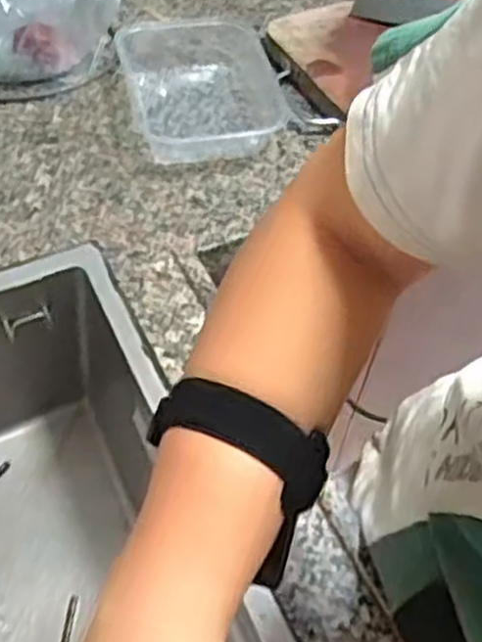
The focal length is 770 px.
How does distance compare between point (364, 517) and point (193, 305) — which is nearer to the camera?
point (364, 517)

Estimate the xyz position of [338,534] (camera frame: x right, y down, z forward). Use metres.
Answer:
(0.063, 0.138, 0.561)

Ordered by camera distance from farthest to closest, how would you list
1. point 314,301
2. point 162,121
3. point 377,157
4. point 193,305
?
point 162,121
point 193,305
point 314,301
point 377,157

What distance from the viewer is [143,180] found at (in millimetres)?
748

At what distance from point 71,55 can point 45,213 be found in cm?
23.5

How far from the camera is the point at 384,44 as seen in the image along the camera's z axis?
32.4 cm

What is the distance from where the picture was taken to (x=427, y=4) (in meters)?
0.946

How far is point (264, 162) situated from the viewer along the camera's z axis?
30.74 inches

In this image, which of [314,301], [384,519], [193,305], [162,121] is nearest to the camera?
[314,301]

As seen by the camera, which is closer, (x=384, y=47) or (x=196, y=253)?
(x=384, y=47)

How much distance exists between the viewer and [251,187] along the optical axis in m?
0.754

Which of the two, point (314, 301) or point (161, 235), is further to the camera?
point (161, 235)

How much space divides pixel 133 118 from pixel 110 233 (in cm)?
16.6

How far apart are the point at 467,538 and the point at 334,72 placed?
56.6cm

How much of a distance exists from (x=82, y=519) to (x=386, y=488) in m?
0.370

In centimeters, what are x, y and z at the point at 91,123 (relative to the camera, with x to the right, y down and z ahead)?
(-15.9, -20.9, 79.3)

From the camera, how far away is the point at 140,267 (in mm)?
688

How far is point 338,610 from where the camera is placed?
539 mm

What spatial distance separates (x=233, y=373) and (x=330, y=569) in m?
0.264

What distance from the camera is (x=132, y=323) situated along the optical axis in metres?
0.651

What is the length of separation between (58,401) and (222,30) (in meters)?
0.472

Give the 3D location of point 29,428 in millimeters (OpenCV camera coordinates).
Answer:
(-218, 106, 816)

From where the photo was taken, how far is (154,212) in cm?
72.8
